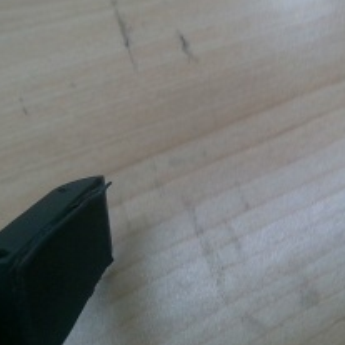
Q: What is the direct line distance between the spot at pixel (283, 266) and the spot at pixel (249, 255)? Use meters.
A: 0.010 meters
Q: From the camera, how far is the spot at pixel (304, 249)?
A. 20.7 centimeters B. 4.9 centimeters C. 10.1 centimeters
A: C.
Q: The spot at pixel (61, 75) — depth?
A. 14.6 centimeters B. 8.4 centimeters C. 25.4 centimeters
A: A.
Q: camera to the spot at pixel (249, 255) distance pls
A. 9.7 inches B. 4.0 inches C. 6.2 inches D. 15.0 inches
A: B.
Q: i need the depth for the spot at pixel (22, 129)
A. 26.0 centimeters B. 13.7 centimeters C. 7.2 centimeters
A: B.
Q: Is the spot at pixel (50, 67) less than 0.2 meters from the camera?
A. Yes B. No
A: A.
